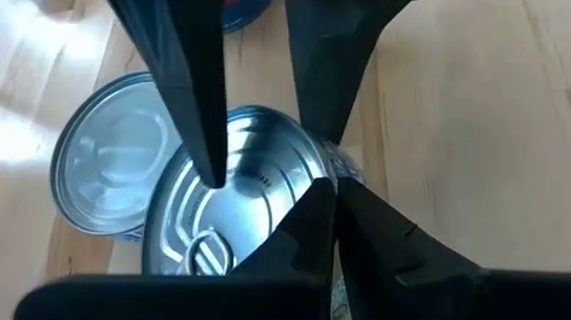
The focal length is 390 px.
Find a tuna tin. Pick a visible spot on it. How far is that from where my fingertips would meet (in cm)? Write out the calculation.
Where the fingertips would meet: at (337, 197), depth ≈ 11.0 cm
Tuna tin: at (208, 224), depth ≈ 13.0 cm
Forward = object depth - fingertip depth = 13.0 - 11.0 = 2.0 cm
Right of the fingertips ≈ -4.1 cm
Down from the fingertips ≈ 1.2 cm
Total distance = √(forward² + right² + down²) = √(2.0² + (-4.1)² + 1.2²) = 4.7 cm
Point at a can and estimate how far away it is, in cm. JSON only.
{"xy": [117, 145], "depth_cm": 19.0}
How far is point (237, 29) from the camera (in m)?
0.249
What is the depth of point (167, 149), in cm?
18.1
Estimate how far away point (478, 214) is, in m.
0.167
